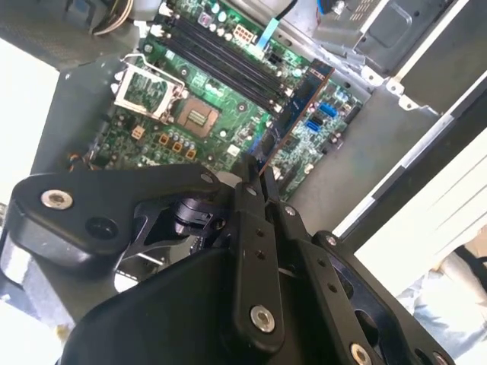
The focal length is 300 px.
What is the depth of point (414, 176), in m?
0.22
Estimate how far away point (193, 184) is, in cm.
10.4
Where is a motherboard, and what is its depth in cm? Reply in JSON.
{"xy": [210, 93], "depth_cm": 34.5}
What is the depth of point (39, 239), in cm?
6.4
